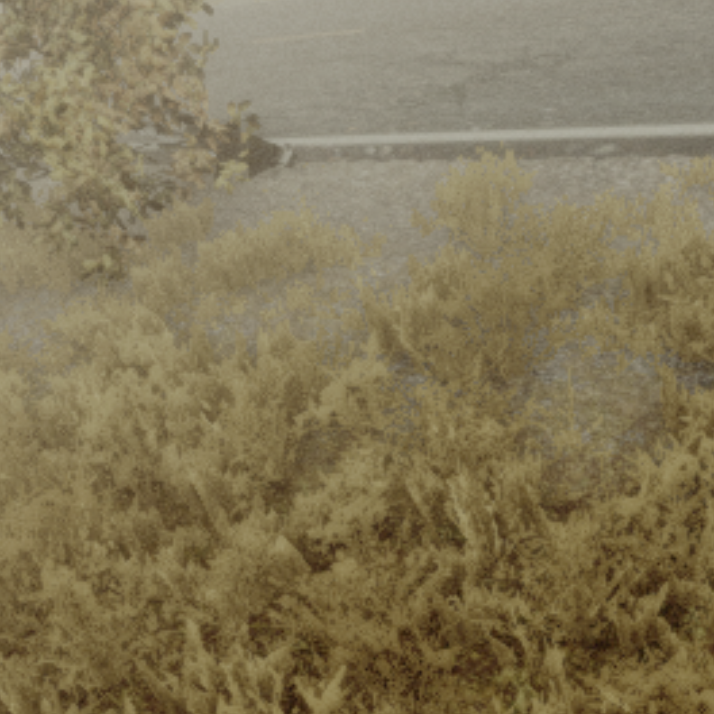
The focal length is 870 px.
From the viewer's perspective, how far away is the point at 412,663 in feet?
10.4

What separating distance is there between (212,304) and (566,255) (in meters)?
2.36

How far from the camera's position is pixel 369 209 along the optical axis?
281 inches

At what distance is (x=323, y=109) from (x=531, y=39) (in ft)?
7.89

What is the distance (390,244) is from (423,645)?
4.05m

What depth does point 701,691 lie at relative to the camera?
2.77 m

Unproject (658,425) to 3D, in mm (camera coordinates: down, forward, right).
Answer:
(350, 4255, 1440)

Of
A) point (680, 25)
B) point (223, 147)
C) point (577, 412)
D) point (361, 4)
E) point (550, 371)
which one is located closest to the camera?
point (577, 412)

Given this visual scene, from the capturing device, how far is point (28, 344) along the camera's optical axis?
5670mm

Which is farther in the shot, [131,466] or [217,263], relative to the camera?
[217,263]

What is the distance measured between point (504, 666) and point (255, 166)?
5.91 m

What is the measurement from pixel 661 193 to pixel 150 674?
4620 mm

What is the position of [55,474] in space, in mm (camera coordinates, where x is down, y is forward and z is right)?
(651, 4583, -1651)

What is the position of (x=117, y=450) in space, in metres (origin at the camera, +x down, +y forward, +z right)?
(0.52, 4.62, -1.32)

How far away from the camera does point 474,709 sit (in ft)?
10.3

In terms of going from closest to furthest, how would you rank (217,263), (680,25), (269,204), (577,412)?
(577,412)
(217,263)
(269,204)
(680,25)

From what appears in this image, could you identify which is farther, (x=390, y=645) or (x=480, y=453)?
(x=480, y=453)

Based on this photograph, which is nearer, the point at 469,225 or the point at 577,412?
the point at 577,412

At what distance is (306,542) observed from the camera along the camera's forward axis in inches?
156

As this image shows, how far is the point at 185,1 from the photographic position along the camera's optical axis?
23.4ft

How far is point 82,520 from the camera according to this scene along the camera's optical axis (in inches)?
150

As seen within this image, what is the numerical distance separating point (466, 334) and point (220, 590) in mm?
2040

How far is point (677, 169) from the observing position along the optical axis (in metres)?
6.47
